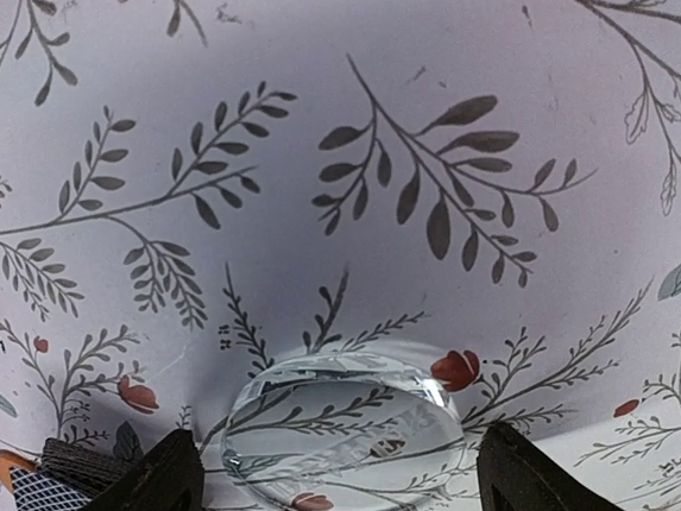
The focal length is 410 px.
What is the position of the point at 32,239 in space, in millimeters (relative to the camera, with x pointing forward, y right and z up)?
(79, -75, 3)

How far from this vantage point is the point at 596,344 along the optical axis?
0.084 m

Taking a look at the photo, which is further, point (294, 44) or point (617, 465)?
point (617, 465)

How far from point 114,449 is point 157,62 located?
4.46 inches

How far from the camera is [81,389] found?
96 mm

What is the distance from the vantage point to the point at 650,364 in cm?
8.7

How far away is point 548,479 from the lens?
0.064 m

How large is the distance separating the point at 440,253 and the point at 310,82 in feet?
0.131

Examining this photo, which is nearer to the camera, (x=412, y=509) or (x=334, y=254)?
(x=334, y=254)

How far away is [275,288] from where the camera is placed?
81 mm

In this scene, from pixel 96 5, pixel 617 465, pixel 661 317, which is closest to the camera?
pixel 96 5

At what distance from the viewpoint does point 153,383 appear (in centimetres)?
9.3

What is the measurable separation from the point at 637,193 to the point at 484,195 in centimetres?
3.7

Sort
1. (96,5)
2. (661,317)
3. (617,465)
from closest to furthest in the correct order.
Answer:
1. (96,5)
2. (661,317)
3. (617,465)

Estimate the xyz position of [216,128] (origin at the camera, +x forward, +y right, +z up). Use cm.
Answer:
(6.9, -2.2, 2.3)

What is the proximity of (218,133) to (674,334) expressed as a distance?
12.2cm

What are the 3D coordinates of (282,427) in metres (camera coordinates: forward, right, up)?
(0.096, -0.015, -0.043)

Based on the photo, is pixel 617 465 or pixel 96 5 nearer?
pixel 96 5

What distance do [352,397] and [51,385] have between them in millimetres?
91

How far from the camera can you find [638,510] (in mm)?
118

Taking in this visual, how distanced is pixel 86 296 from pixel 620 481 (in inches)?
7.09

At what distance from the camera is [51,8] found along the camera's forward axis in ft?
0.193

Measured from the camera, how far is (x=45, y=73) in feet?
0.211
